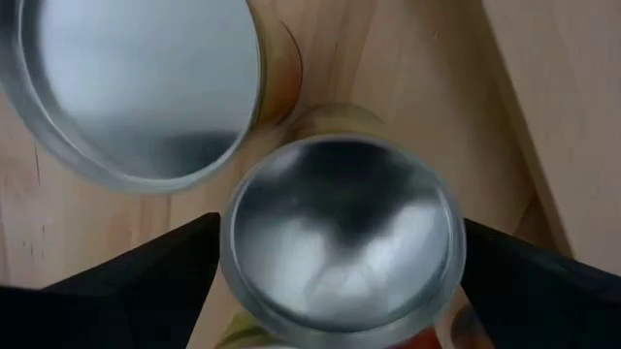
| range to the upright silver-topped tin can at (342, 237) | 85 mm. |
